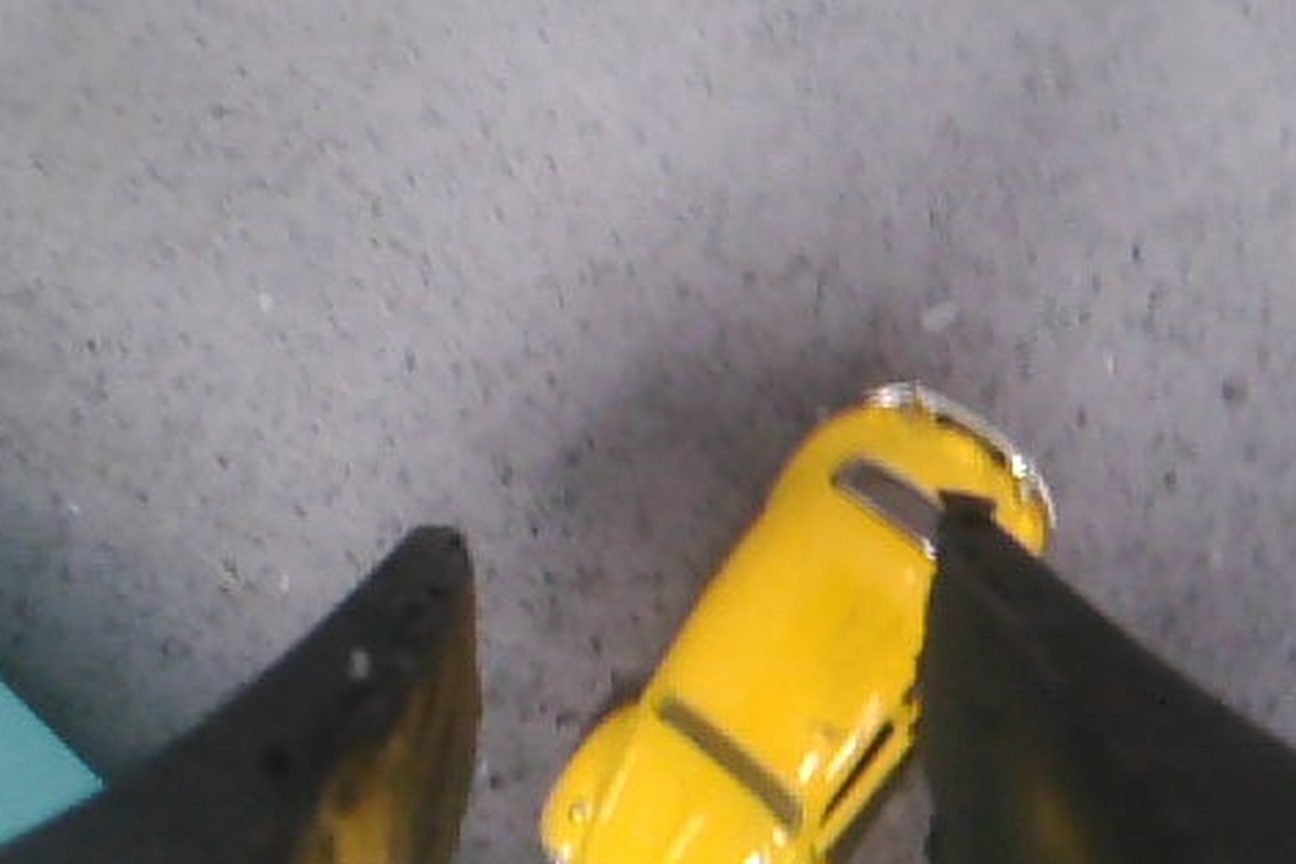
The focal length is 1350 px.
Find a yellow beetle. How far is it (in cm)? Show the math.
Pixel: (700, 813)
Edge pixels: (697, 607), (903, 758)
Size in pixels = sqrt((903 - 697)**2 + (758 - 607)**2) = 255 px
Physical size ~ 4.1 cm
Distance from the camera = focal length * physical size / size in pixels = 1350 * 4.1 / 255 = 21.7 cm
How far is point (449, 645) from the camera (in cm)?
10.4
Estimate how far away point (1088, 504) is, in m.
0.247
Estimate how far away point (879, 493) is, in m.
0.228
